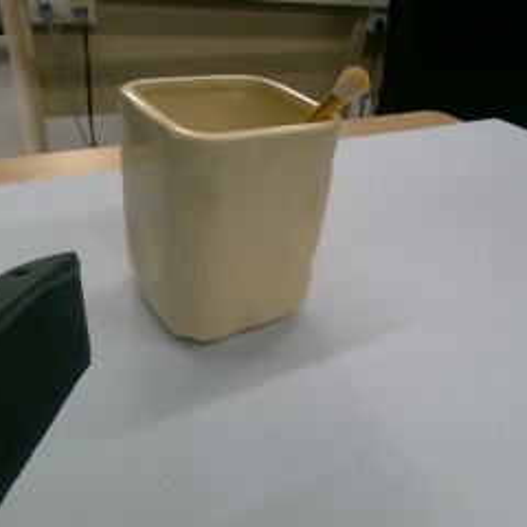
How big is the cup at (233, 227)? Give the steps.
Physical size ≈ 13.3 cm
Endpoints: (229, 75), (237, 329)
Apparent size = √((237 - 229)² + (329 - 75)²) = 254 px
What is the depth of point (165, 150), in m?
0.19
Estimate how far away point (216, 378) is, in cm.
22.7
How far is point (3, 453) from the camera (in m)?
0.07
